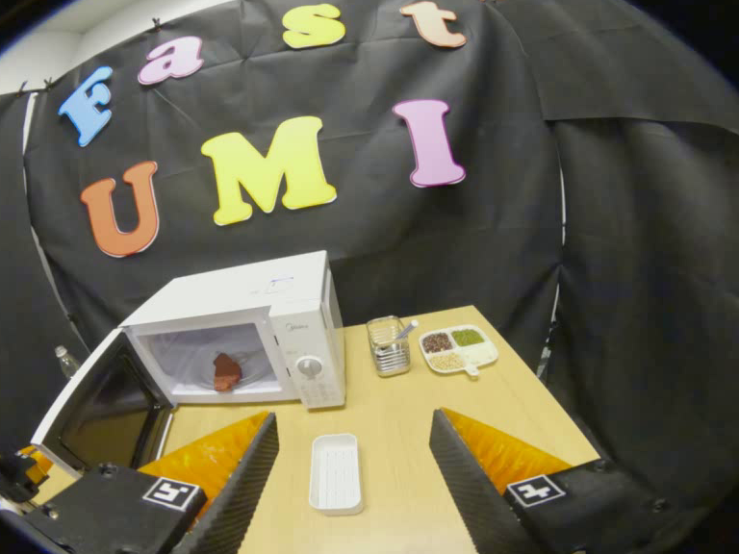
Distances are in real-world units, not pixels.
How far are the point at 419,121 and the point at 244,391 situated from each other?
87.4 cm

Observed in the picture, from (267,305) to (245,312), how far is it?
0.038 meters

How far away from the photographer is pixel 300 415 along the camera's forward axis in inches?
19.50

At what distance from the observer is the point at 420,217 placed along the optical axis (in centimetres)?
85.4

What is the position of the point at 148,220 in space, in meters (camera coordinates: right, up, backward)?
(-0.656, 0.208, -0.736)

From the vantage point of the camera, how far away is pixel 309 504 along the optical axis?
31.0 centimetres

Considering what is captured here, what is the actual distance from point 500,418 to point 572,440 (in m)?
0.139

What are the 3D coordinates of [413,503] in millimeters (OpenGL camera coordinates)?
(69, -341, -302)

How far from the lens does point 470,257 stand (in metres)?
0.900

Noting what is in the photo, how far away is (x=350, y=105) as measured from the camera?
0.744 metres

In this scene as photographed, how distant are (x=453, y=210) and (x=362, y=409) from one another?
2.141 feet

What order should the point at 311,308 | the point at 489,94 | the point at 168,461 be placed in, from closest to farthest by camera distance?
the point at 168,461
the point at 311,308
the point at 489,94

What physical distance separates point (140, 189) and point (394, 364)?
0.899 metres

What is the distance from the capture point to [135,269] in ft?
2.546

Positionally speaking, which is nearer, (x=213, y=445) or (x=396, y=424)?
(x=213, y=445)

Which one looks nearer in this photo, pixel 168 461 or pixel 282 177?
pixel 168 461

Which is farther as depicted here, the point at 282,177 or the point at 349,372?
the point at 282,177

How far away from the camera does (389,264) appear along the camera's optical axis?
35.06 inches

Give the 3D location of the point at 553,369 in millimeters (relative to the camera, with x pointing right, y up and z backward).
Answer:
(765, -409, -1039)

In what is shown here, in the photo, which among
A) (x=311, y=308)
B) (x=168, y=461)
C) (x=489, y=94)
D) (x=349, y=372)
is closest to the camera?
(x=168, y=461)

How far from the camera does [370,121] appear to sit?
2.509 feet

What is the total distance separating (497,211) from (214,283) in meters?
0.806

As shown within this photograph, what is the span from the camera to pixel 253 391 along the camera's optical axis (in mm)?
508
